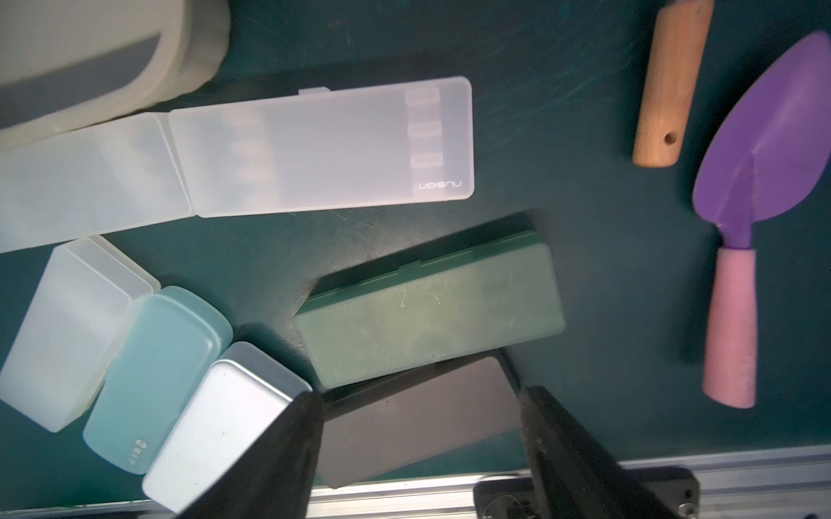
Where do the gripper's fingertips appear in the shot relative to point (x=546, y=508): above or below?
above

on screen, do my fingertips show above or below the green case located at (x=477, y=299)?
below

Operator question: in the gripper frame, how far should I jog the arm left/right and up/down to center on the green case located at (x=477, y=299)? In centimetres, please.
4.0 to the right, then 3.4 down

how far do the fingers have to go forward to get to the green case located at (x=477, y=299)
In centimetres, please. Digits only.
11.0

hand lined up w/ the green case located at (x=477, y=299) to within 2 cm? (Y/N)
N

